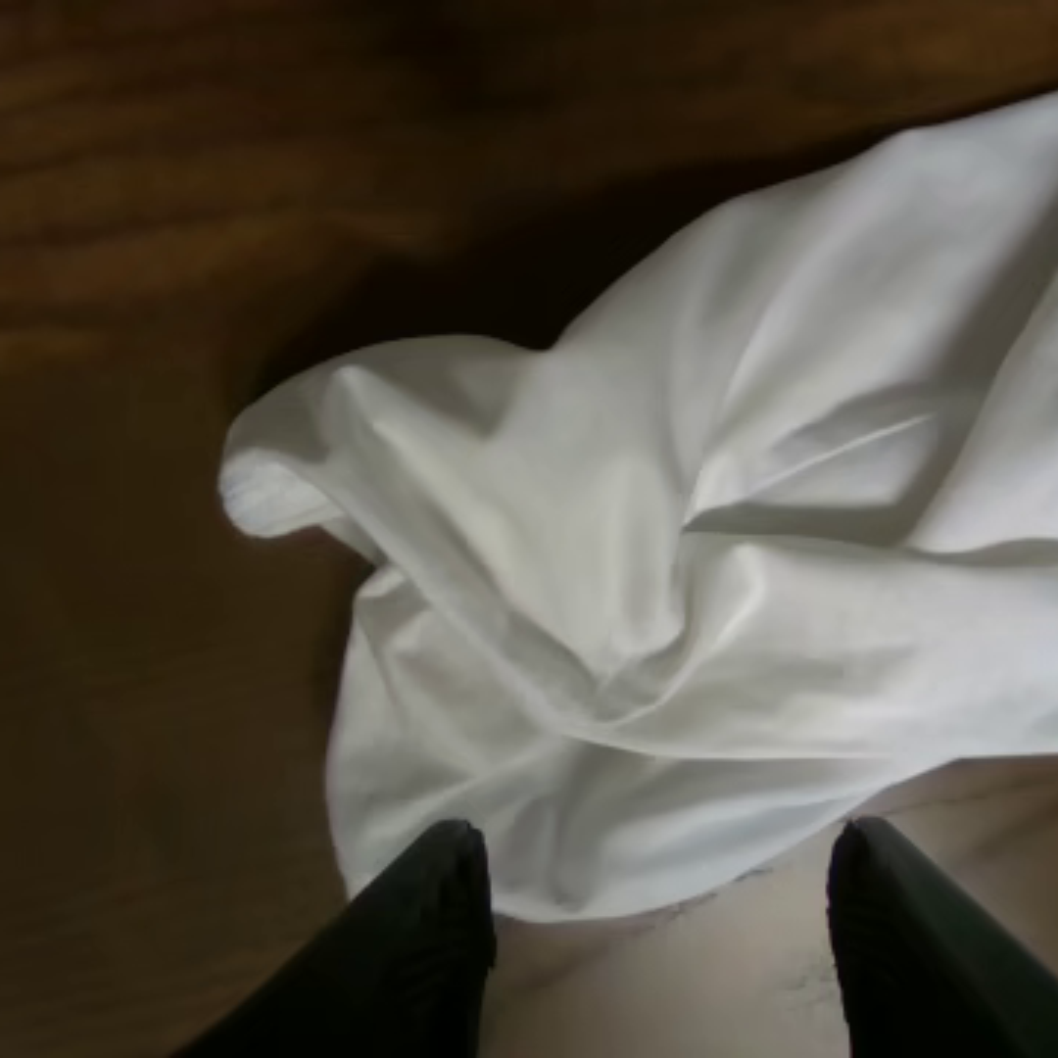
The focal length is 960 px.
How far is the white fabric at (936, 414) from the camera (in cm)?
21.4
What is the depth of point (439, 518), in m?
0.193
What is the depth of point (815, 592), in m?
0.199
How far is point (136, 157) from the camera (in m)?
0.208
